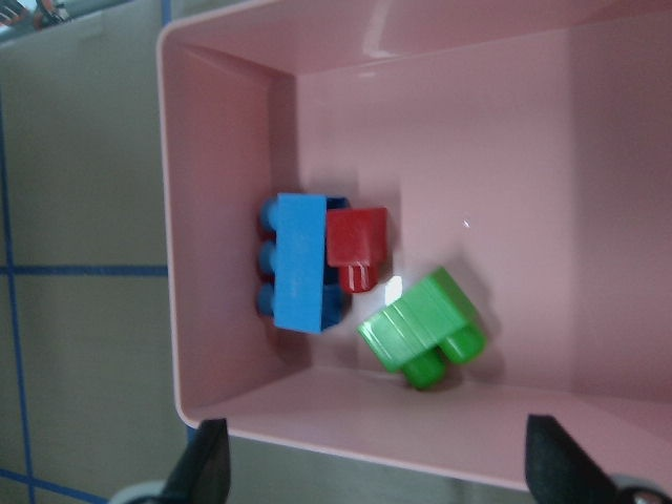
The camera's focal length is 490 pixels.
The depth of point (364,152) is 33.5 cm.
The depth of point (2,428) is 54.9 cm.
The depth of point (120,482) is 47.3 cm.
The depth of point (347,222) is 31.4 cm.
